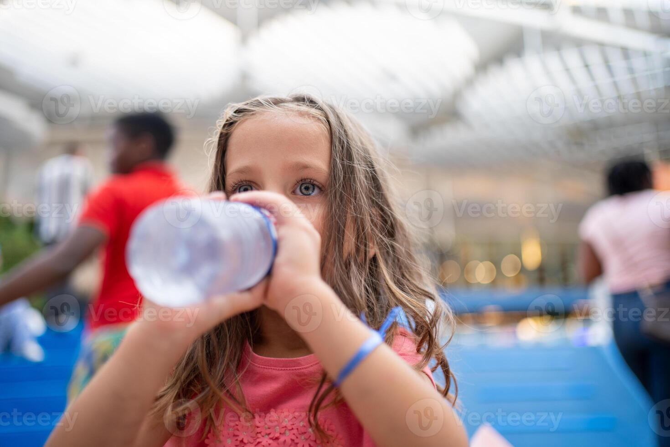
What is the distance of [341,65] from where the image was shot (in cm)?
407

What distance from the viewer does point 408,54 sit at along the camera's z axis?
3830mm

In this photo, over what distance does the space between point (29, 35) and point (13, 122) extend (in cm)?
249

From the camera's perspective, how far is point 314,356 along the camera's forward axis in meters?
0.71

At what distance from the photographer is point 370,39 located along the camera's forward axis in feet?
11.8

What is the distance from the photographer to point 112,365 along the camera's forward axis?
517mm

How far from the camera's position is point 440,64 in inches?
158

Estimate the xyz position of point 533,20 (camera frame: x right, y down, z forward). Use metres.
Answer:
(1.23, -1.26, 3.04)

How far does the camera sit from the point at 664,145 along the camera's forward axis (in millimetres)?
3717

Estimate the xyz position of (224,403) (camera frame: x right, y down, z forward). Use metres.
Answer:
(-0.15, 0.25, 0.69)

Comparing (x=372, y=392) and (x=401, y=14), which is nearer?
(x=372, y=392)

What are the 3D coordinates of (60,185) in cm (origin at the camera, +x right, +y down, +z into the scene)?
(-189, -26, 338)

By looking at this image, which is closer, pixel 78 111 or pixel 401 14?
pixel 401 14

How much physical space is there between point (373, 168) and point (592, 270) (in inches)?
59.7

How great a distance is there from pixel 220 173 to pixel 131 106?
519 cm

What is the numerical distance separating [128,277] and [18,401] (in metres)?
0.72

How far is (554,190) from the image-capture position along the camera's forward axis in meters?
8.41

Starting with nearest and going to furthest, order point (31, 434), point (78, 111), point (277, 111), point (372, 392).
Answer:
point (372, 392) < point (277, 111) < point (31, 434) < point (78, 111)

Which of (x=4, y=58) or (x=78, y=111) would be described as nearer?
(x=4, y=58)

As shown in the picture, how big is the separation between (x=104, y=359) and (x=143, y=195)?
49cm

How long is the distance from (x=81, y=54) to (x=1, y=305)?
3571 millimetres

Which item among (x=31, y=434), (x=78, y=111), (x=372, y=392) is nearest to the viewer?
(x=372, y=392)

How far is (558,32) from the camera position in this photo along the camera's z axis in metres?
3.07
